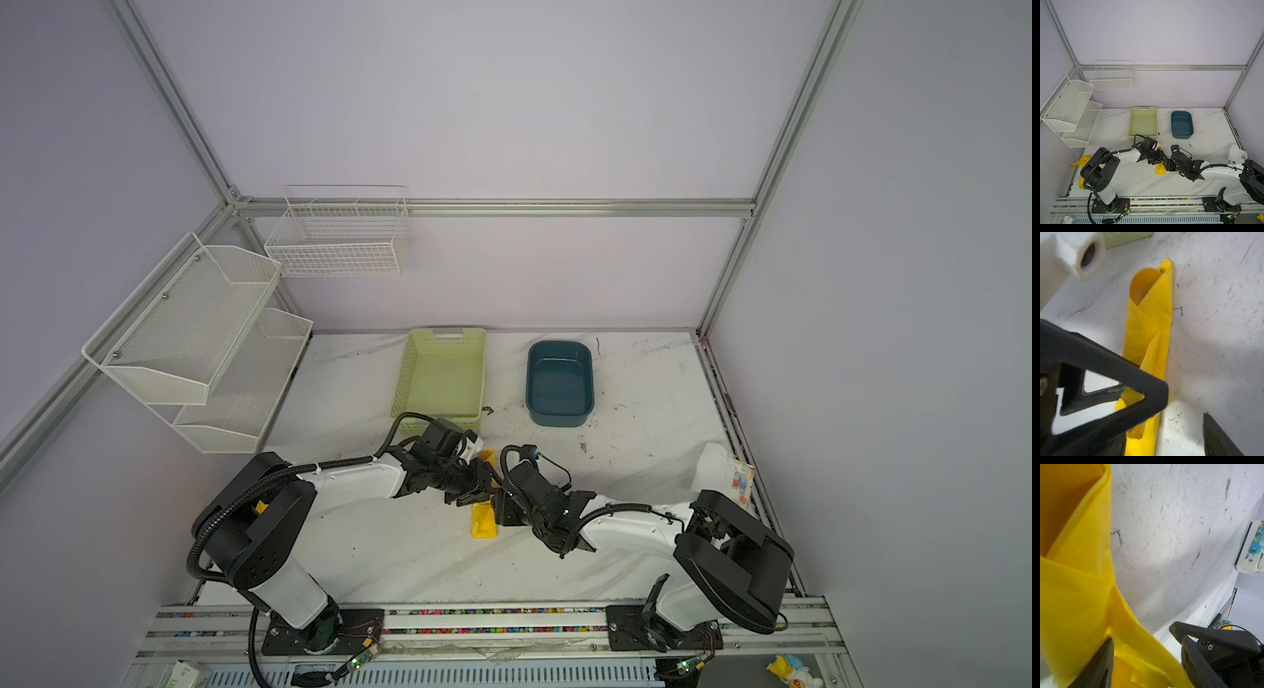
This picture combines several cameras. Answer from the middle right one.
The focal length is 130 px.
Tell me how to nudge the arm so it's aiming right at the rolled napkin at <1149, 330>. Roughly 1.1 centimetres to the left and 4.1 centimetres up.
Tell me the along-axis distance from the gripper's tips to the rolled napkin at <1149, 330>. 6.4 centimetres or so.
